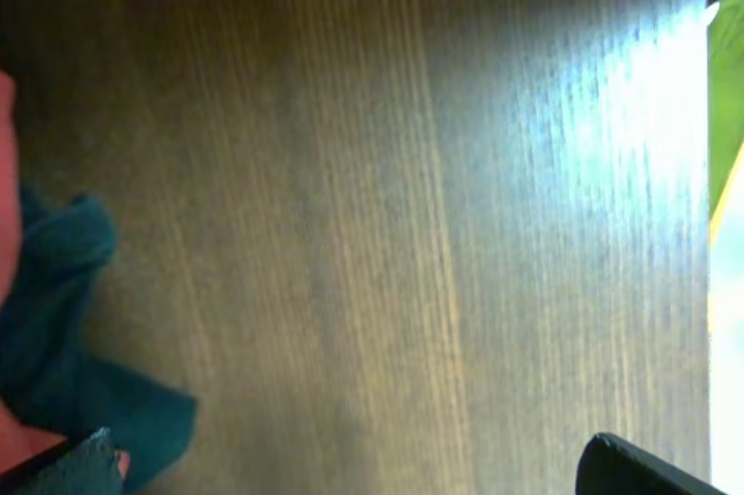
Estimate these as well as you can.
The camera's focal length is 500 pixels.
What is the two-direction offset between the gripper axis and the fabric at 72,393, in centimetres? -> Move the gripper 10.3 centimetres to the left and 4.6 centimetres down.
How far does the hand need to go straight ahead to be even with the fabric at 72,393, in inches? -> Approximately 3.0 inches.
